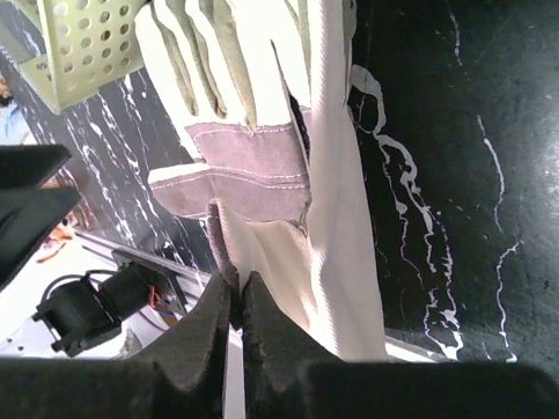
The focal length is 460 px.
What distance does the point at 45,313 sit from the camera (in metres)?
0.55

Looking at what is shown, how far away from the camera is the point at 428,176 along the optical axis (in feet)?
0.74

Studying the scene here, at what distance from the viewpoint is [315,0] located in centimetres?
16.6

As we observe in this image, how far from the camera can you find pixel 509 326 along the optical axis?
235 millimetres

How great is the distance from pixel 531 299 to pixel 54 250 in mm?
844

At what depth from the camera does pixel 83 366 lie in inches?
1.25

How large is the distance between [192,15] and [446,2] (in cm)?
14.9

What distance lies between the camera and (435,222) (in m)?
0.24

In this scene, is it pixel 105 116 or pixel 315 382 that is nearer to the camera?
pixel 315 382

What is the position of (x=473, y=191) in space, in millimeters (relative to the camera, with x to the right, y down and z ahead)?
(88, -8, 213)

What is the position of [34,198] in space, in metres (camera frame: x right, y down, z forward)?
(-0.143, -0.006, 0.254)

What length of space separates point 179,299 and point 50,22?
0.39m

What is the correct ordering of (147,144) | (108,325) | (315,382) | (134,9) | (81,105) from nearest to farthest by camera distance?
1. (315,382)
2. (134,9)
3. (147,144)
4. (81,105)
5. (108,325)

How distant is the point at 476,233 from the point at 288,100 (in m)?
0.12

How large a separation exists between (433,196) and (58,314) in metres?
0.49

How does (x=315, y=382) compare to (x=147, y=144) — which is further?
(x=147, y=144)

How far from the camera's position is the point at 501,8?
0.17m

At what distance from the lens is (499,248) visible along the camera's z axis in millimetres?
218

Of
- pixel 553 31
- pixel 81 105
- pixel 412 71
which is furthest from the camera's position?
pixel 81 105

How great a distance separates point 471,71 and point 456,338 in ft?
0.50

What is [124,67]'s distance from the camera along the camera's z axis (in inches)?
13.61

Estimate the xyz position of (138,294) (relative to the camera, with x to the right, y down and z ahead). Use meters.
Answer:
(-0.196, 0.118, 0.613)

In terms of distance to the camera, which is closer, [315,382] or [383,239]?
[315,382]
